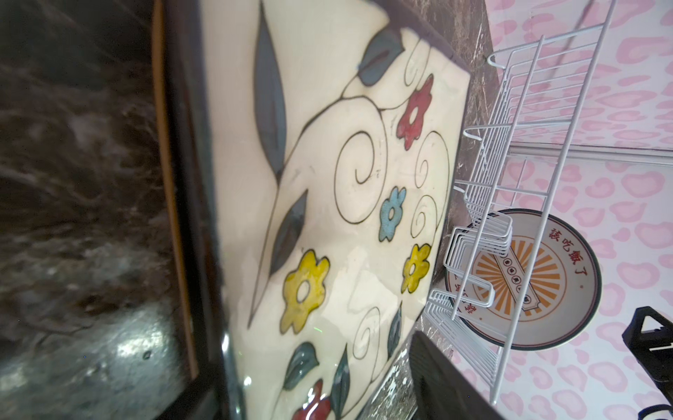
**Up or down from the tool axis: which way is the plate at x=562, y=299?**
down

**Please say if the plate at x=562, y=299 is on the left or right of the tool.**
right

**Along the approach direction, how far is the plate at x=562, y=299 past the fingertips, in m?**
0.164 m

